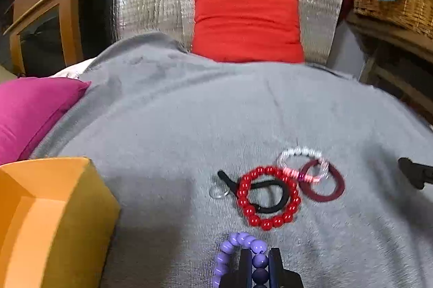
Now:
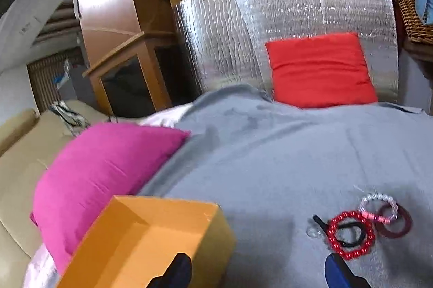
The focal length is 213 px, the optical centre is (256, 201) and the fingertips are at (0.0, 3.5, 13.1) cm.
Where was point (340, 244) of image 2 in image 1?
[254, 209]
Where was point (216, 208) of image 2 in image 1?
[85, 164]
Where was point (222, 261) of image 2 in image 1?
[104, 232]
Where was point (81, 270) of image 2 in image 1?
out of view
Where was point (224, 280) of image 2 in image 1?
[109, 259]
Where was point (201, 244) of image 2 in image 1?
[64, 214]
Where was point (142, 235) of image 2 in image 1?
[27, 213]
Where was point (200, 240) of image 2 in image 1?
[64, 208]
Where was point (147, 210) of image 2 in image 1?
[28, 178]
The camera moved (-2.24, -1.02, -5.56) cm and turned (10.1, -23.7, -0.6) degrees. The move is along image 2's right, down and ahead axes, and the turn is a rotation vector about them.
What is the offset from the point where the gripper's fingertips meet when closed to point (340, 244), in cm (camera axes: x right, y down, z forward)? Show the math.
Same point in image 1: (254, 209)
Lens distortion: small
With the camera's turn undone = (254, 209) rotated by (-10.1, 23.7, 0.6) degrees = (348, 251)
Shift in x = 348 - 340 = 8 px, too small to triangulate
Depth by eye ~ 21.2 cm
Right of the camera ~ 9.0 cm
Down from the camera ~ 4.6 cm
Offset = (right, down, depth) - fingertips = (9.0, 4.6, 21.2) - (0.0, 3.5, 13.1) = (9.0, 1.1, 8.1) cm
Between the fingers? no
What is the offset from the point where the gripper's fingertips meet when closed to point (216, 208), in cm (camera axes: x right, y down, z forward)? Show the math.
Same point in image 1: (85, 164)
Lens distortion: too large to triangulate
Depth by eye ~ 20.1 cm
Right of the camera = (x - centre x) * depth / focal length = (216 - 256) * 20.1 / 213 = -3.8 cm
Down from the camera = (y - centre y) * depth / focal length = (208 - 201) * 20.1 / 213 = 0.7 cm
Offset = (right, down, depth) - fingertips = (-3.8, 0.7, 20.1) - (0.0, 3.5, 13.1) = (-3.8, -2.8, 7.0) cm
Between the fingers? no
